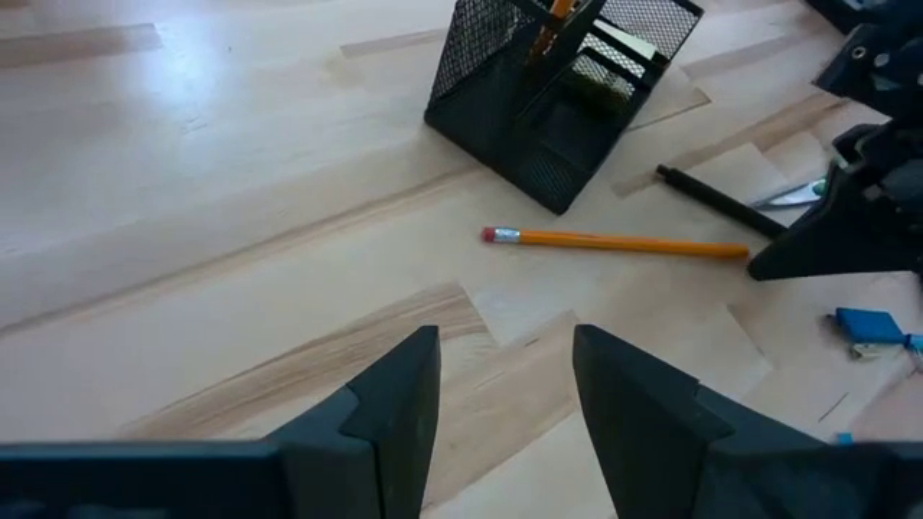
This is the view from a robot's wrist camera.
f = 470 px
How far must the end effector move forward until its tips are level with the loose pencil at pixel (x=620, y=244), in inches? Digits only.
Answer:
6.6
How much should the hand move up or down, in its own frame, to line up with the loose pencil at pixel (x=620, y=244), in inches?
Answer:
1.1 down
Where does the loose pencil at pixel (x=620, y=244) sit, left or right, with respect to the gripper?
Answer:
right
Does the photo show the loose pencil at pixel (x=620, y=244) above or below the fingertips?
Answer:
above
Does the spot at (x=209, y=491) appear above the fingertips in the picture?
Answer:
no
